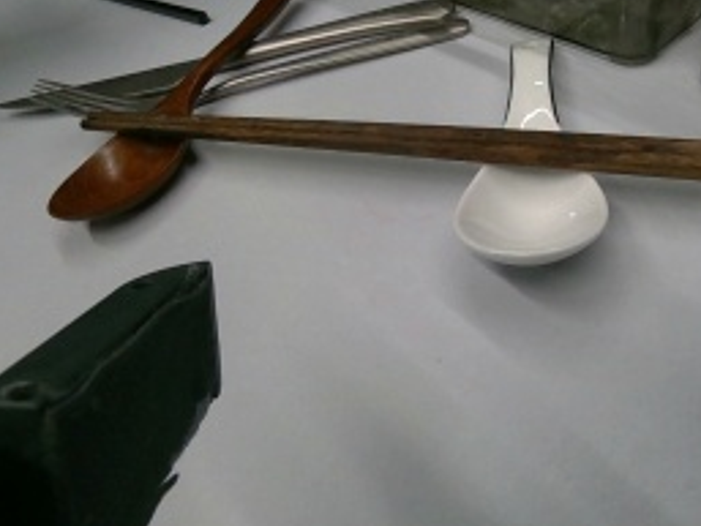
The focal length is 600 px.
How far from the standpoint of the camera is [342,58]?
0.264 meters

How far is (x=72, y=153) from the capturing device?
11.10 inches

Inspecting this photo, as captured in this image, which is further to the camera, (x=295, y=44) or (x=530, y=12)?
(x=295, y=44)

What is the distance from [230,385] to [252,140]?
0.097 metres

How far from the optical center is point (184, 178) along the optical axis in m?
0.244

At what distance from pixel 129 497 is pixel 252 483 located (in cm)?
8.2

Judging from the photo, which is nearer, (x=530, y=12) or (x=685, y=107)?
(x=685, y=107)

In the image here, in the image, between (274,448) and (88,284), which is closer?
(274,448)

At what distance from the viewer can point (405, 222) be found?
0.192 m

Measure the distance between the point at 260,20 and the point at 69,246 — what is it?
13.9 cm

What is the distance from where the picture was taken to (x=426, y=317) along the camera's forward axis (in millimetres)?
166

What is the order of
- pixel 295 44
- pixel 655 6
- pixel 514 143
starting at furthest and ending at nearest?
pixel 295 44 > pixel 655 6 > pixel 514 143

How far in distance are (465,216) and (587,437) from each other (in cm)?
6.7

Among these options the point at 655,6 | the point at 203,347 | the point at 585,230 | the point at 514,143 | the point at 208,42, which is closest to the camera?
the point at 203,347

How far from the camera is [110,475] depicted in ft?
0.229

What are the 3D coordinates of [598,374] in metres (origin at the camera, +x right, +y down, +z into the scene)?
(0.061, 0.027, 0.139)

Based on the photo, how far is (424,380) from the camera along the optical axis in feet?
0.505

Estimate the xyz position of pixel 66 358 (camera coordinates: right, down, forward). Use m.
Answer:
(-0.030, 0.010, 0.069)

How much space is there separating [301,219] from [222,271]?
31 millimetres

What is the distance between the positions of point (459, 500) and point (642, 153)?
10.4cm

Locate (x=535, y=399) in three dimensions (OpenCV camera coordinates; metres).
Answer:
(0.045, 0.033, 0.140)

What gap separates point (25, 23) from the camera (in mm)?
415

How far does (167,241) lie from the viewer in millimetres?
222
